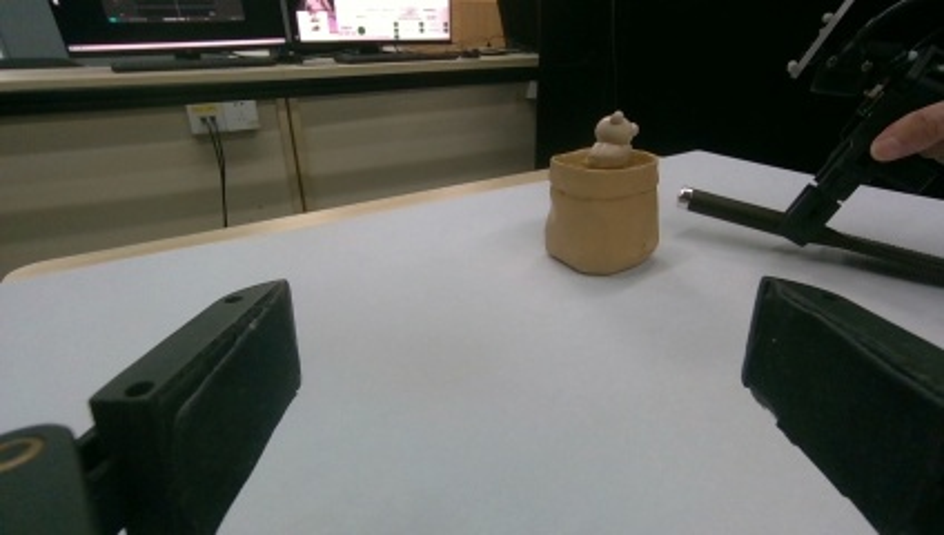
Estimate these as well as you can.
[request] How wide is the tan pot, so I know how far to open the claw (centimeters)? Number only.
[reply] 7.7
